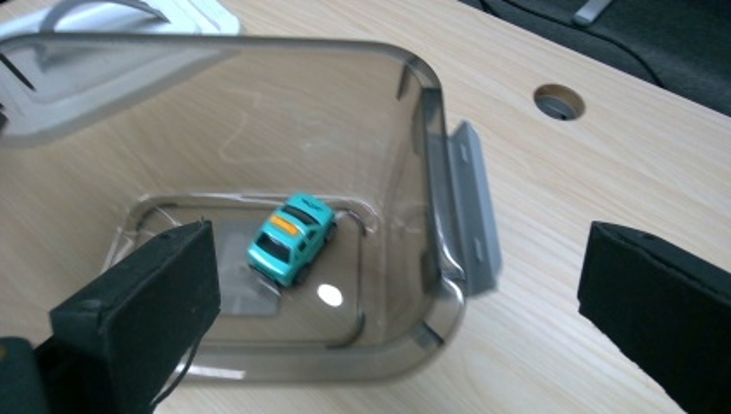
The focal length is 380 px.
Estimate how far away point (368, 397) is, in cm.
23.0
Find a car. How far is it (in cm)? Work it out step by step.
Position in the image: (290, 238)
Endpoints: (266, 274), (317, 198)
Apparent size = √((317 − 266)² + (274 − 198)²) = 92 px
True size ≈ 6.5 cm
Distance = focal length × true size / apparent size = 380 × 6.5 / 92 = 26.8 cm
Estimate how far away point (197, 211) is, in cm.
28.9
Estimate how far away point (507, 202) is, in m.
0.303
